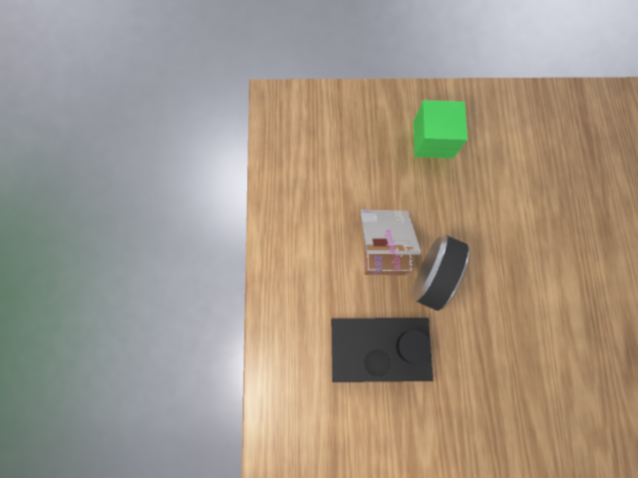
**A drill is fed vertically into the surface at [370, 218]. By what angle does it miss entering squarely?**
40 deg

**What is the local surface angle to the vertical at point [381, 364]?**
90 deg

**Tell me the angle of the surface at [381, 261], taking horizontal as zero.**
0 deg

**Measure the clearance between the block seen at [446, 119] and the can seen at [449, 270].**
0.12 m

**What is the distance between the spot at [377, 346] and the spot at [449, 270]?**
0.12 m

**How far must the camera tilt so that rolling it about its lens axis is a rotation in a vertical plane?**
75 deg

